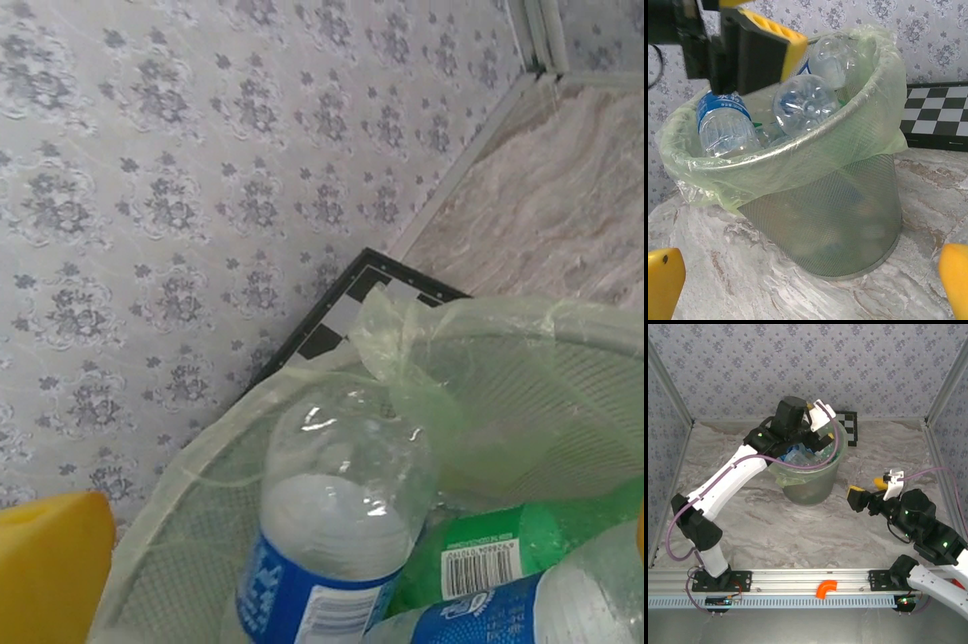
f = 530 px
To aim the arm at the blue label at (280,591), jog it 3.1cm left and 8.8cm down.
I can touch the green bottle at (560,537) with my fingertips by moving 6.4cm right, 6.9cm down and 6.0cm forward.
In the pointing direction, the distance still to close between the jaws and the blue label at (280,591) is 5.3cm.
